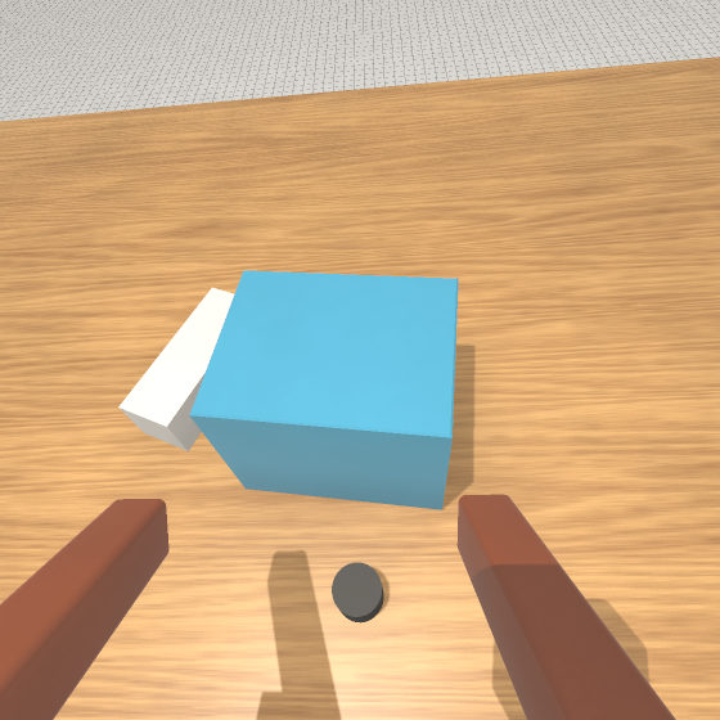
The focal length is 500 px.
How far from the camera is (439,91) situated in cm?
43.0

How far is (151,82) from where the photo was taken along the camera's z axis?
7.716ft

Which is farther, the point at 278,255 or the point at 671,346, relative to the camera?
the point at 278,255

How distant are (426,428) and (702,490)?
14.3 cm

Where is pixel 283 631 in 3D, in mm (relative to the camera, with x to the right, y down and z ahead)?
(-31, 110, 202)

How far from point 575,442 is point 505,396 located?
1.53 inches

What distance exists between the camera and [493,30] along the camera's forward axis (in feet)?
7.706

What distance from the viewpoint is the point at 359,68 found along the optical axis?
7.381 feet

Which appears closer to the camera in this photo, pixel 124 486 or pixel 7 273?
pixel 124 486

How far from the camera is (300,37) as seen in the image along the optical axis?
2.486 m

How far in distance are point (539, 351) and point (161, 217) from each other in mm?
278

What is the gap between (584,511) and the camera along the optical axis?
8.60 inches

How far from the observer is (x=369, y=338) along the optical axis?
0.189 meters

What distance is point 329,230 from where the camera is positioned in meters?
0.339

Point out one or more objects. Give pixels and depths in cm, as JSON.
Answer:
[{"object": "block", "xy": [179, 376], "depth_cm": 24.6}, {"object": "box", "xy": [336, 386], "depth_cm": 17.8}, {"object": "cap", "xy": [358, 592], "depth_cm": 19.4}]

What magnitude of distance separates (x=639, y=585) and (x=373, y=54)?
8.527 feet

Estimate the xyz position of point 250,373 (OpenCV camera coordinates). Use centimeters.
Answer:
(-4.1, 0.5, 18.5)

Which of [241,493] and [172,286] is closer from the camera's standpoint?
[241,493]
